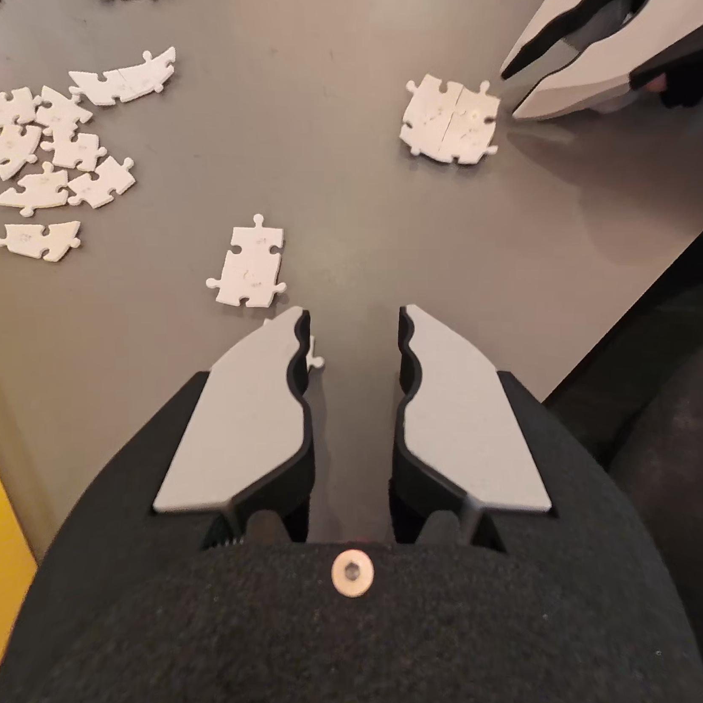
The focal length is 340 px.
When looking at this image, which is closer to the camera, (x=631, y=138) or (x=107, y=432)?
(x=107, y=432)

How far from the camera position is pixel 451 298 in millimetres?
185

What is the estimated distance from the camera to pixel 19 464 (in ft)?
0.56

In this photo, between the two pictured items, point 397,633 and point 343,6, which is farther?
point 343,6

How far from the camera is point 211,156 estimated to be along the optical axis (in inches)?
8.13

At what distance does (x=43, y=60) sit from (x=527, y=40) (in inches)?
12.11

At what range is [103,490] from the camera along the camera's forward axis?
0.07 m

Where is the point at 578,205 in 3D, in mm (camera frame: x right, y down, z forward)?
(135, -87, 195)

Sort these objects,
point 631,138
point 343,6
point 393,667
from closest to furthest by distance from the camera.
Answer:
point 393,667, point 631,138, point 343,6

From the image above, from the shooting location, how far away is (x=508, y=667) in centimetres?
4.2

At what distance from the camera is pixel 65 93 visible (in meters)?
0.22

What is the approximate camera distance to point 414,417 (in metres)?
0.08

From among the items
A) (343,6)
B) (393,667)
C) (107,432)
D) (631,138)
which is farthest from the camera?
(343,6)

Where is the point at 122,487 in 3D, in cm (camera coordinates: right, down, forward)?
(-4.3, 2.5, 6.7)

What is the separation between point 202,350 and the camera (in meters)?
0.18

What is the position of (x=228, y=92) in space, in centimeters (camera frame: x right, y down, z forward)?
(-7.9, -17.0, 21.6)

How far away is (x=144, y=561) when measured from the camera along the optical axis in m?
0.06

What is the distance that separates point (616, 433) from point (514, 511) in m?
0.16

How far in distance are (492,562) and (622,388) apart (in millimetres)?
176

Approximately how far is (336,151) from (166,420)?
0.19 m

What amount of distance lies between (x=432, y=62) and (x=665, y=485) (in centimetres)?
27.4

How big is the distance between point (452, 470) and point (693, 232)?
23.6cm
